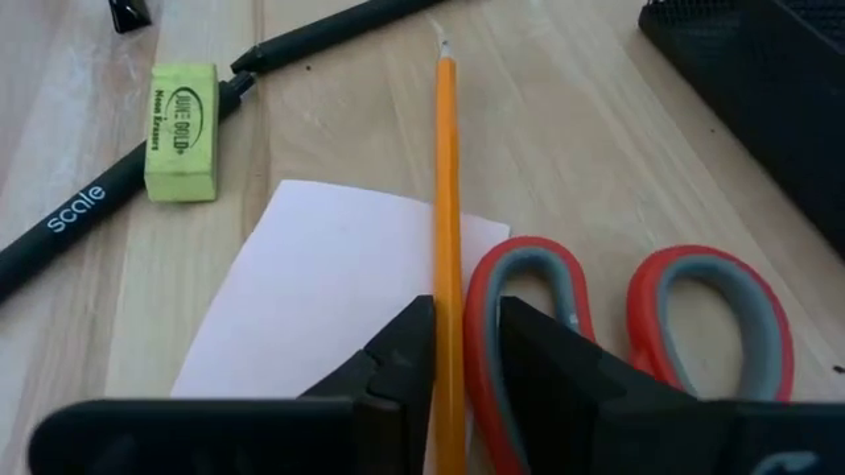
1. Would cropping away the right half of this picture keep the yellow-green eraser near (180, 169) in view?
yes
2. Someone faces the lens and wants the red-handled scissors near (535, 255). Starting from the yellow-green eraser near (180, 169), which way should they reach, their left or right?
left
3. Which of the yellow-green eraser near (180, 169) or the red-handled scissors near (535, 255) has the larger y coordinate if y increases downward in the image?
the red-handled scissors
